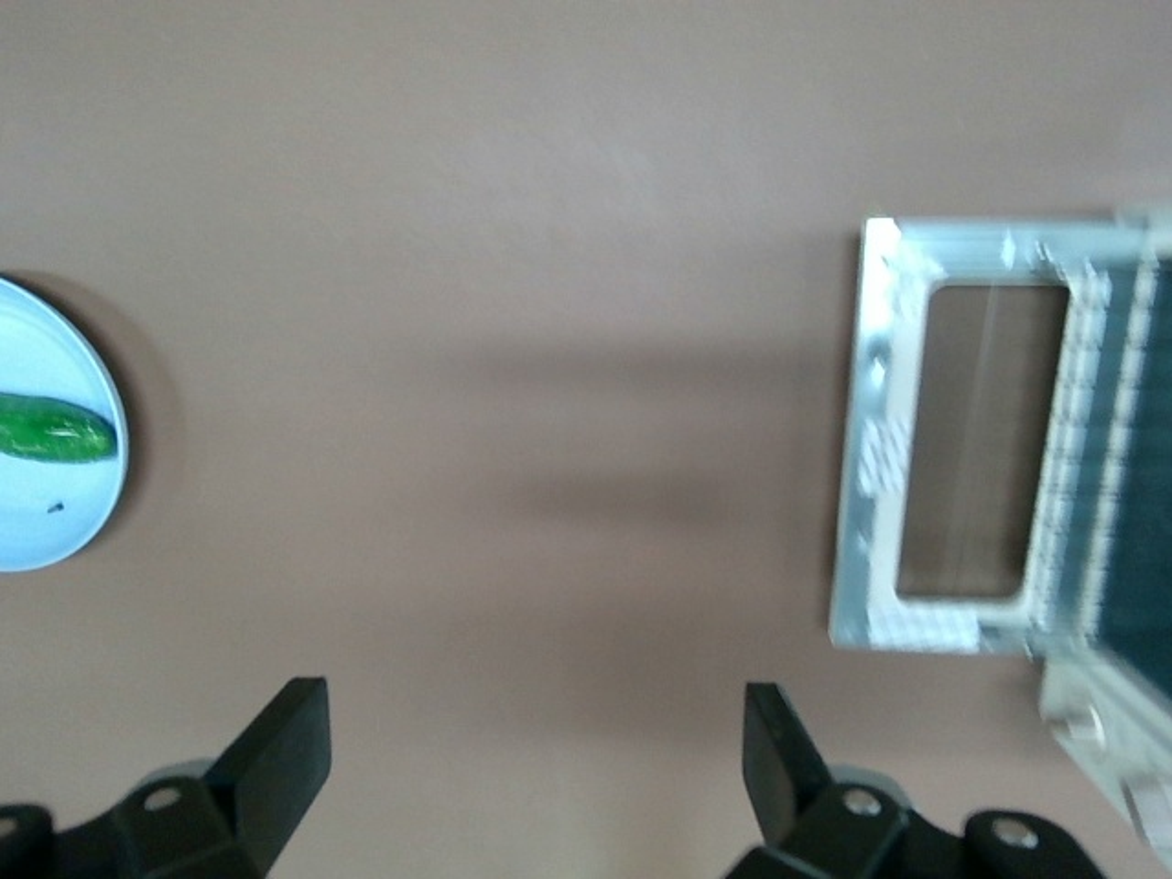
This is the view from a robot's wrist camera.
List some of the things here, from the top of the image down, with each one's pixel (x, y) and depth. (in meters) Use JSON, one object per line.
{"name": "green cucumber", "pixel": [32, 427], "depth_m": 0.485}
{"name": "light blue plate", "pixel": [48, 511], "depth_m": 0.533}

